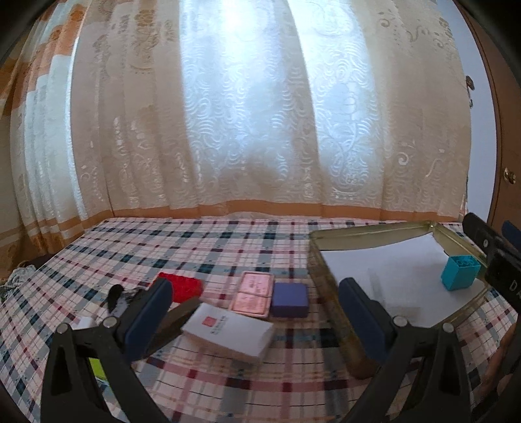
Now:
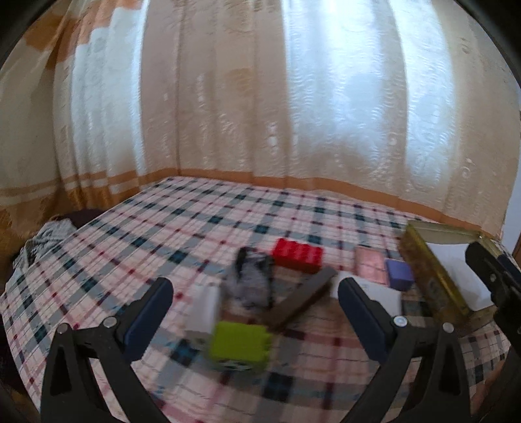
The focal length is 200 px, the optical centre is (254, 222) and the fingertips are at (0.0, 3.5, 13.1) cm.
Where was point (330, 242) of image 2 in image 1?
[222, 270]
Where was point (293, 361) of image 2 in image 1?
[150, 385]
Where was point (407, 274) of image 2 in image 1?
[299, 298]
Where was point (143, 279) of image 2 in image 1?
[66, 313]
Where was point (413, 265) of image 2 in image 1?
[318, 284]
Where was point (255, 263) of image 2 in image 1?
[127, 297]
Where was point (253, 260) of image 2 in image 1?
[126, 295]
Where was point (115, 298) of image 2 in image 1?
[48, 328]
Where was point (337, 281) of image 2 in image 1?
[193, 314]
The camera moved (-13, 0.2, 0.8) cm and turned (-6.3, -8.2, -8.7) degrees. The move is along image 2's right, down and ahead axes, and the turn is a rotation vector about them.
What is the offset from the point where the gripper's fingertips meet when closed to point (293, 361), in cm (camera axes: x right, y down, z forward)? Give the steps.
In image 1: (150, 385)
Lens distortion: too large to triangulate
Depth by eye ≈ 13.6 cm
Right of the camera ≈ 3.2 cm
Down from the camera ≈ 11.7 cm
Offset = (right, down, depth) − fingertips = (3.2, 11.7, 13.6) − (0.0, 3.5, 13.1) = (3.2, 8.2, 0.5) cm
Would closing now pinch that exact spot? no
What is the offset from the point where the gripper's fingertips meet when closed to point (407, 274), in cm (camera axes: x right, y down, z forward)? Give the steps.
In image 1: (299, 298)
Lens distortion: too large to triangulate
Depth by eye ≈ 19.3 cm
Right of the camera ≈ 19.5 cm
Down from the camera ≈ 6.6 cm
Offset = (right, down, depth) − fingertips = (19.5, 6.6, 19.3) − (0.0, 3.5, 13.1) = (19.5, 3.1, 6.2) cm
Would closing now pinch that exact spot? no
